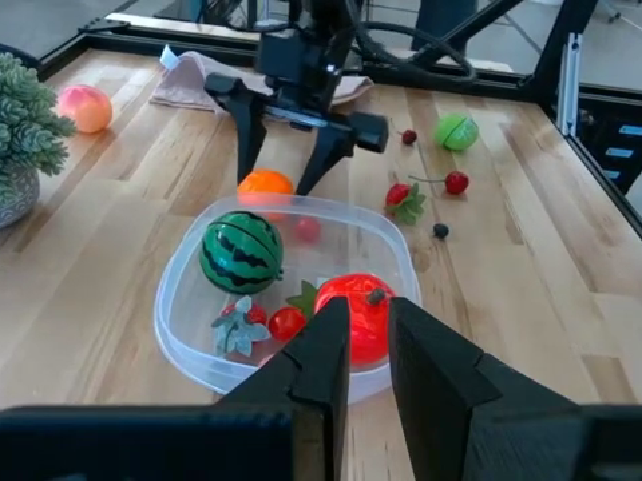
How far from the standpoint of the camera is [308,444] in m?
0.043

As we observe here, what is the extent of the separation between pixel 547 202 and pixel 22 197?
51.0 cm

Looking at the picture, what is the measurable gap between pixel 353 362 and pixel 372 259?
0.386 feet

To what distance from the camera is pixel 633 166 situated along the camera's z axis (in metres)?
0.739

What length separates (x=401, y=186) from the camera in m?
0.427

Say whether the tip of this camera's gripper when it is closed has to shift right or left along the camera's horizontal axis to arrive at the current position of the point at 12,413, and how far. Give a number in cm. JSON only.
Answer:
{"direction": "left", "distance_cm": 3.9}

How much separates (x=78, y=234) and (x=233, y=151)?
0.190 metres

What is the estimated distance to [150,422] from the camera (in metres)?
0.035

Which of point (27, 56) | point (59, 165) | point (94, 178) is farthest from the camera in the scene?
point (27, 56)

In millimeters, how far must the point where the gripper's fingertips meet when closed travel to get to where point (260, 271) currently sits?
206

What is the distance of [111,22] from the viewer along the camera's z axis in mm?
725

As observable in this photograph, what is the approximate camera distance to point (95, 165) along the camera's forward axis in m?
0.451

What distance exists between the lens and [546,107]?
2.244 feet

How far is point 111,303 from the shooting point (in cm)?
32.5

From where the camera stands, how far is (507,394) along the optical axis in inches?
2.34

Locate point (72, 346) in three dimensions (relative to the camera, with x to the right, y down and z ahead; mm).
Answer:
(-168, 72, 298)

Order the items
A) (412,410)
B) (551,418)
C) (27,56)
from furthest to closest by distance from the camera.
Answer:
(27,56) → (412,410) → (551,418)

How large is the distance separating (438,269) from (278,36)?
0.790 ft

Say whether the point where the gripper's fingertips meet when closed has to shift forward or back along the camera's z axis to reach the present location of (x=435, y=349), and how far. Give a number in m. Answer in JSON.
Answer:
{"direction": "back", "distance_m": 0.033}

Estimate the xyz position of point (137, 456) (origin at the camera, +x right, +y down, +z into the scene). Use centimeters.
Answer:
(-1.5, 1.8, 3.6)

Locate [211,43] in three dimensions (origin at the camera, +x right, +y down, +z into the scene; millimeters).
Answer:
(-180, -326, 723)

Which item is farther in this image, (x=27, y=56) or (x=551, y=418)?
(x=27, y=56)

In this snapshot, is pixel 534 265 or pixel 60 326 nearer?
pixel 60 326

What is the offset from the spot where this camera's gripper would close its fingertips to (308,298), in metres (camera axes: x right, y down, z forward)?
(-0.023, 0.023, 0.211)

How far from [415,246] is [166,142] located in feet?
1.000

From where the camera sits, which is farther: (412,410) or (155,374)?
(155,374)

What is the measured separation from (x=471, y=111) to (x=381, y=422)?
51.9 cm
